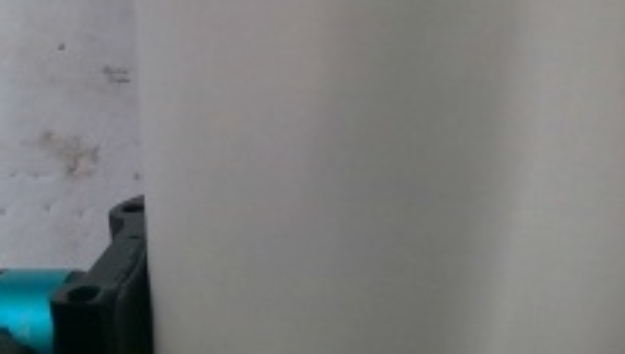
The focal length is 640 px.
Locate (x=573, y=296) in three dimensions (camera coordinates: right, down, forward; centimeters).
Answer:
(2.8, 1.3, 6.8)

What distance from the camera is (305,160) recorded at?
0.215 ft

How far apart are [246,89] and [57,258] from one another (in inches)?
6.61

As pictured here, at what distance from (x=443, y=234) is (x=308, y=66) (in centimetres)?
2.2

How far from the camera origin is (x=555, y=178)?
67 millimetres

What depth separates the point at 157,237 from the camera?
0.08 metres

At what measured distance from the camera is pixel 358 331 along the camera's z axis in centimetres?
6.6

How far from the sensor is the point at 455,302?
0.215 ft

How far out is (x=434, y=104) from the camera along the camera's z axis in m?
0.06

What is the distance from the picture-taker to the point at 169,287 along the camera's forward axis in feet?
0.25

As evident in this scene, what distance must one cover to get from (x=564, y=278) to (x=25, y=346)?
62 mm

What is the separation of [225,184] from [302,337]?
18mm

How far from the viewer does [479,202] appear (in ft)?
0.21

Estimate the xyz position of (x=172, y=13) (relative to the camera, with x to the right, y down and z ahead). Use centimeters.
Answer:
(-1.5, -1.8, 7.1)

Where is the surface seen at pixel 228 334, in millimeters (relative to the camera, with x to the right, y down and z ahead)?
(-9, 18, 70)

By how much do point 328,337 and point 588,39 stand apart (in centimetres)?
4.1

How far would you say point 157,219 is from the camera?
0.252ft
